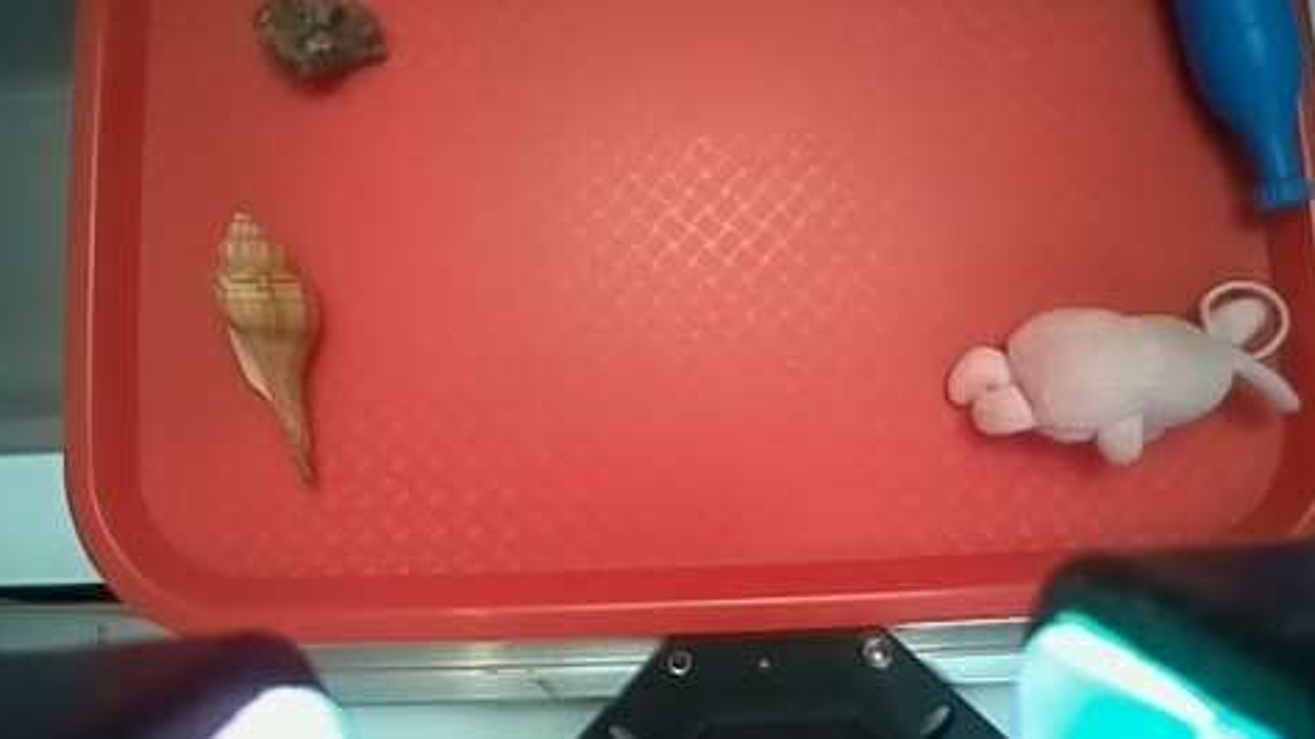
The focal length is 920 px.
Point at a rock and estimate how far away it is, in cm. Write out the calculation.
Position in the image: (315, 26)
Edge pixels: (263, 6), (377, 63)
Apparent size = sqrt((377 - 263)**2 + (63 - 6)**2) = 127 px
True size ~ 3.8 cm
Distance from the camera = focal length * true size / apparent size = 920 * 3.8 / 127 = 27.5 cm
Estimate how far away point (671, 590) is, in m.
0.280
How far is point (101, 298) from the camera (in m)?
0.282
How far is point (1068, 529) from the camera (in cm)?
28.9
